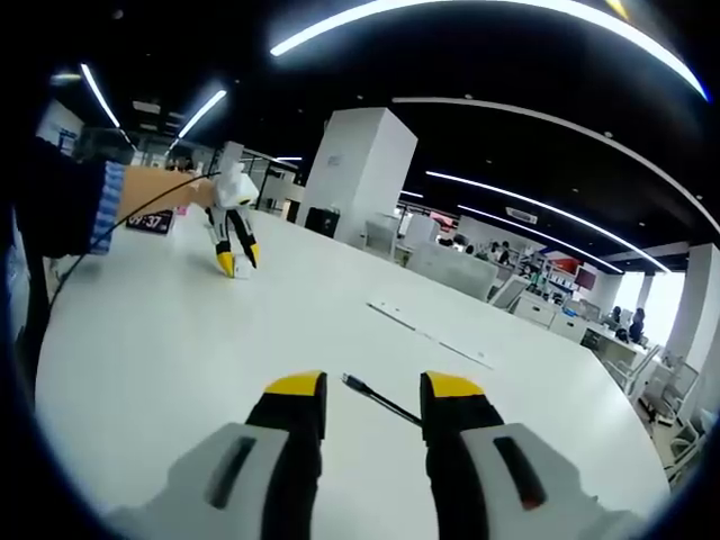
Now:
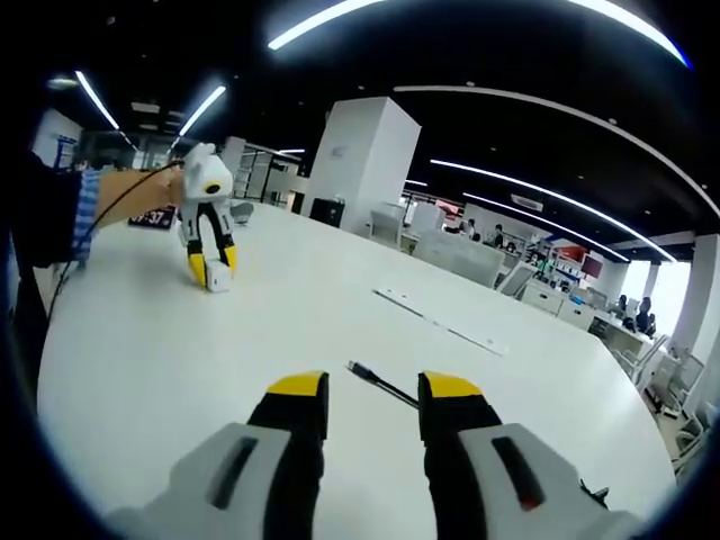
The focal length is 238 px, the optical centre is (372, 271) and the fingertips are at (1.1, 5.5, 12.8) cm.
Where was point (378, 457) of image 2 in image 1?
[372, 466]
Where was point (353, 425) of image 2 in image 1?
[348, 435]
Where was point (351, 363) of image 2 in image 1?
[345, 376]
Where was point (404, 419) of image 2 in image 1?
[396, 430]
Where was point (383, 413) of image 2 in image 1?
[375, 424]
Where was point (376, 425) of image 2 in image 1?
[369, 436]
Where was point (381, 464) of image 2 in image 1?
[375, 473]
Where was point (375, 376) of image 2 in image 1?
[369, 389]
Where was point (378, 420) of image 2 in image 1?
[371, 430]
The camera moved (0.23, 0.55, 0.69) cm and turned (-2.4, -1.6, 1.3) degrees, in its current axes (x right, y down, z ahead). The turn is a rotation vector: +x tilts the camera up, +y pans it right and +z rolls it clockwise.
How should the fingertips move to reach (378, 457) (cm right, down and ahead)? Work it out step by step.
Same point in image 1: (372, 466)
Lens distortion: too large to triangulate
Estimated depth ≈ 13.9 cm
Right of the camera ≈ 0.5 cm
Down from the camera ≈ 14.1 cm
Offset = (right, down, depth) − fingertips = (0.5, 14.1, 13.9) − (1.1, 5.5, 12.8) = (-0.6, 8.6, 1.1) cm
Between the fingers? no
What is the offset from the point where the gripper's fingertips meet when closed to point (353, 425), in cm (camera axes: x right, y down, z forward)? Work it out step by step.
Same point in image 1: (348, 435)
Lens distortion: too large to triangulate
Estimated depth ≈ 16.6 cm
Right of the camera ≈ -1.5 cm
Down from the camera ≈ 12.8 cm
Offset = (right, down, depth) − fingertips = (-1.5, 12.8, 16.6) − (1.1, 5.5, 12.8) = (-2.6, 7.3, 3.8) cm
Between the fingers? no
